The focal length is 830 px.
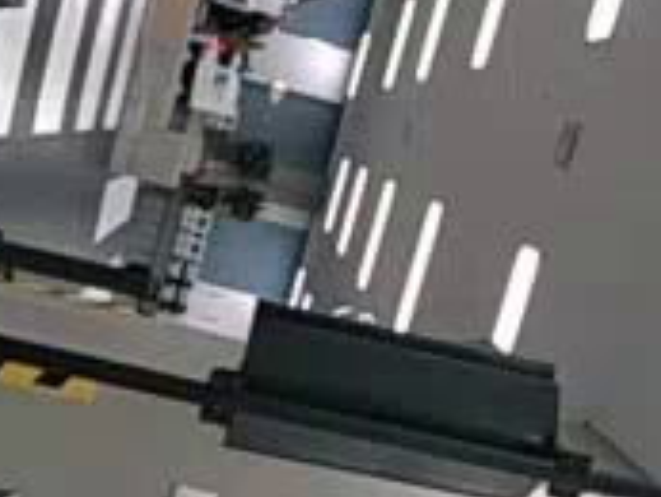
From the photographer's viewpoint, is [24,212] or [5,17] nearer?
[5,17]

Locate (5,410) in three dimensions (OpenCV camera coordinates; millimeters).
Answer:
(-952, 477, 2411)

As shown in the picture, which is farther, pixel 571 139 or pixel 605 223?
pixel 571 139

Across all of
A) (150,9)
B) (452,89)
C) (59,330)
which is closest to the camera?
(59,330)

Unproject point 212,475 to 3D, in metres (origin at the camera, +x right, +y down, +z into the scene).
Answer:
(-0.360, 0.692, 2.509)

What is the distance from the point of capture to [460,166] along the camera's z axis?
641.1cm

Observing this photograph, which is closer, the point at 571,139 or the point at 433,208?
the point at 571,139

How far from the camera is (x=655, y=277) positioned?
126.64 inches

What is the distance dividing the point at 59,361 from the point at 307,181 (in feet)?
31.99

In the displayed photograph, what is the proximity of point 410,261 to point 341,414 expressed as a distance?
522.7cm

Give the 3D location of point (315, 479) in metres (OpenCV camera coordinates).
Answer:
(-0.048, 0.712, 2.544)

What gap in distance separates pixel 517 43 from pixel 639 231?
2815 mm

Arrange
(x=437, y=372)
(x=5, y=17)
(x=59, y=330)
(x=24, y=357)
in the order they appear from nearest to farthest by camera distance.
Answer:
(x=24, y=357) < (x=437, y=372) < (x=59, y=330) < (x=5, y=17)

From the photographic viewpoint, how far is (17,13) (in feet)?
11.00

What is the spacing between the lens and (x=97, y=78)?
5.28 meters

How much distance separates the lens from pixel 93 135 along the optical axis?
5.66 m

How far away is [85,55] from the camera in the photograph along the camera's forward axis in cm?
478.0

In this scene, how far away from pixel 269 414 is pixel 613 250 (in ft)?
7.84

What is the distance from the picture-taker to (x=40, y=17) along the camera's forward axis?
3687 millimetres

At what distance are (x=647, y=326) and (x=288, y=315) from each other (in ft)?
6.26

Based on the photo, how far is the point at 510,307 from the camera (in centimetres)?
457.8

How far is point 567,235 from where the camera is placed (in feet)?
13.68

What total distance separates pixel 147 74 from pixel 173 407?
502.8 centimetres
